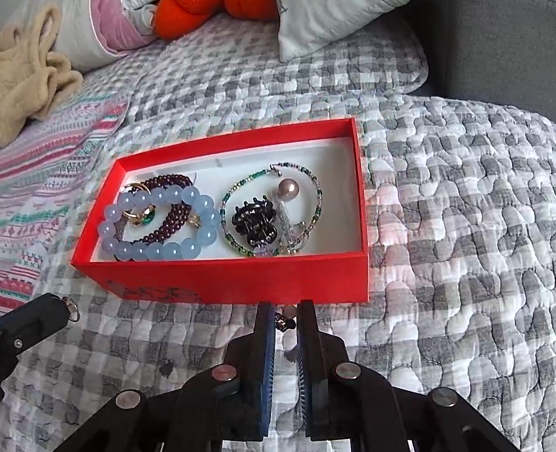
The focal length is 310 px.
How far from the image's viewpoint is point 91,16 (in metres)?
0.58

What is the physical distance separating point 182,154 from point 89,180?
0.656ft

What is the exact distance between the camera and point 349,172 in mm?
170

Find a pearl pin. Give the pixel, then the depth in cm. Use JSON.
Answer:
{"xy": [287, 188], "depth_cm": 17.4}

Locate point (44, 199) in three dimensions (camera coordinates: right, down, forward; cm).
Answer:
(-38.8, -4.5, 41.3)

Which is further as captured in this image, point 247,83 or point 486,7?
point 247,83

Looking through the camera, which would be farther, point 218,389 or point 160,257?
point 160,257

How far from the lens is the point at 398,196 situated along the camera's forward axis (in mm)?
206

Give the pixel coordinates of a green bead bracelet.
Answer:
(241, 188)

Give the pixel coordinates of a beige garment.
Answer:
(0, 90)

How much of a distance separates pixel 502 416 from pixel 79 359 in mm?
280

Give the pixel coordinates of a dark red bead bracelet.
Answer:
[166, 185]

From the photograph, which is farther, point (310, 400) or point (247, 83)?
point (247, 83)

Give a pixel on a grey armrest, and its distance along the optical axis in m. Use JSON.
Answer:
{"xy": [515, 35], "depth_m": 0.198}

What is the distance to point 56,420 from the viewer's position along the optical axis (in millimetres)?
158

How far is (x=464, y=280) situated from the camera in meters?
0.16

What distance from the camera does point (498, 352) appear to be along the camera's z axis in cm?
13.1

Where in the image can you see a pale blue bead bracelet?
(158, 221)

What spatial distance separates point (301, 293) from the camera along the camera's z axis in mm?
162

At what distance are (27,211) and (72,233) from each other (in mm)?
264

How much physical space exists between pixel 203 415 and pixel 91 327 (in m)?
0.20

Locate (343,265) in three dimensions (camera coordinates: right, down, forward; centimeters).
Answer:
(2.8, 1.7, 13.1)

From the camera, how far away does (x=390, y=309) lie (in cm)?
16.4
